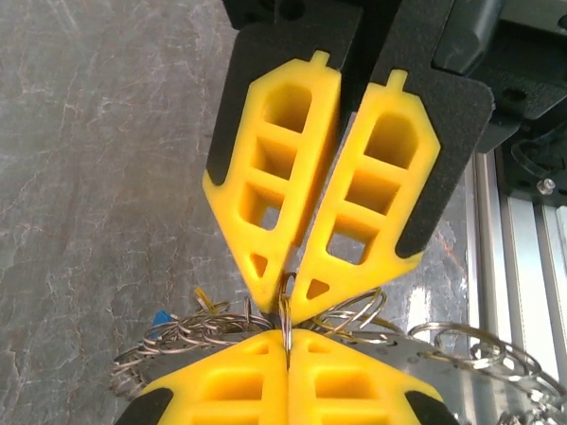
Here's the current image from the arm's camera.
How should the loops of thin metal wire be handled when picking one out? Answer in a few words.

Gently, to avoid tangling or bending.

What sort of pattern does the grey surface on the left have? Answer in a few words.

Mottled, with pale streaks

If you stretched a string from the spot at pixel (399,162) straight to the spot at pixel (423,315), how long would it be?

20.1 centimetres.

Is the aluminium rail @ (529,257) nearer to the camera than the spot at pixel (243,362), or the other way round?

The spot at pixel (243,362).

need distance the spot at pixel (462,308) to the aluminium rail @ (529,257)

7.9 centimetres.

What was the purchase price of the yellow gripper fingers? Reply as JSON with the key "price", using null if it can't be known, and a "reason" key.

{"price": null, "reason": "The photo can't show what they cost."}

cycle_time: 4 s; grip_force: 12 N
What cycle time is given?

The cycle time given is 4 s.

